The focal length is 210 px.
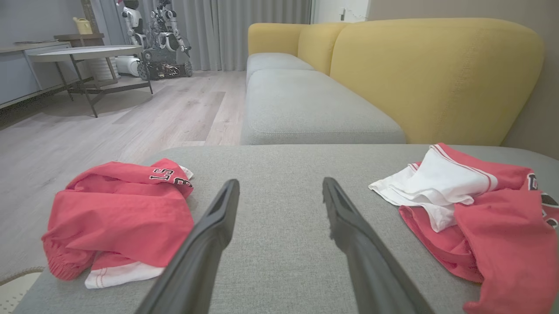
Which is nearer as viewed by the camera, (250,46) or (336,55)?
(336,55)

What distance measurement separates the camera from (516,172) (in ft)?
0.984

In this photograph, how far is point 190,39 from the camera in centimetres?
324.4

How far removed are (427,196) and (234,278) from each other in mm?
285

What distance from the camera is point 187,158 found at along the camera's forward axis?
45.5cm

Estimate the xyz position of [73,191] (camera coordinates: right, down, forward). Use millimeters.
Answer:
(-253, 30, 251)

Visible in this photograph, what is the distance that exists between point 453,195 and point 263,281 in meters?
0.289

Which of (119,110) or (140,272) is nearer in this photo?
(140,272)

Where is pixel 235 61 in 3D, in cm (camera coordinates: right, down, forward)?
(-72.6, -174.1, 348.3)

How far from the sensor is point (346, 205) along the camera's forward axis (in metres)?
0.086

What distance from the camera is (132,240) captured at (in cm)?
23.0

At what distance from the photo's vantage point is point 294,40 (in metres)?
2.590

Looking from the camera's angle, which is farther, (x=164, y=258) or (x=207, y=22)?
(x=207, y=22)

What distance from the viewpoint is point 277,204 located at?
1.075ft

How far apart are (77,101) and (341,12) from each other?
8.880 ft

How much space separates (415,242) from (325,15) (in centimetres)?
302.1

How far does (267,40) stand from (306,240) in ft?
9.493

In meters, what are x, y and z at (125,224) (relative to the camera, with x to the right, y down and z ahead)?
(-0.164, 0.061, 0.222)

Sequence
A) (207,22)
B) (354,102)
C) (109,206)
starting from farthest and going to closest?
(207,22)
(354,102)
(109,206)

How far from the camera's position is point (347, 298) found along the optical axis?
0.728 ft

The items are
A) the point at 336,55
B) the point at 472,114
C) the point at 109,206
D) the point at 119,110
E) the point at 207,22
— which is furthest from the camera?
the point at 207,22

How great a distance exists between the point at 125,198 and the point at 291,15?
12.548 feet

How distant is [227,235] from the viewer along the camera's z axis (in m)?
0.084
